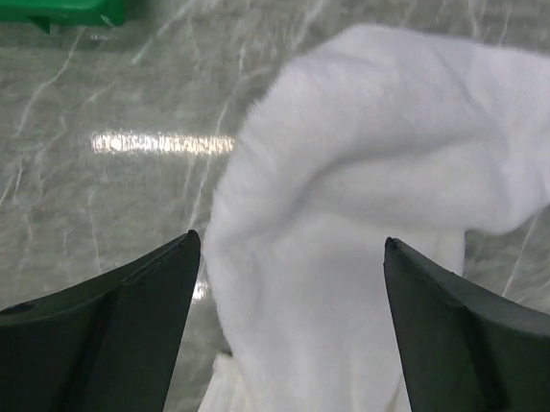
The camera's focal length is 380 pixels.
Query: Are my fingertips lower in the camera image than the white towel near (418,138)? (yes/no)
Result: yes
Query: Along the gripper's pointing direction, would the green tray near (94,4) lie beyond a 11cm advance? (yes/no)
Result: yes
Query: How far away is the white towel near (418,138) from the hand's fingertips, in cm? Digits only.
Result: 15.3
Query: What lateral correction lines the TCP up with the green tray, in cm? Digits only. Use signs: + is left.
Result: 12.6
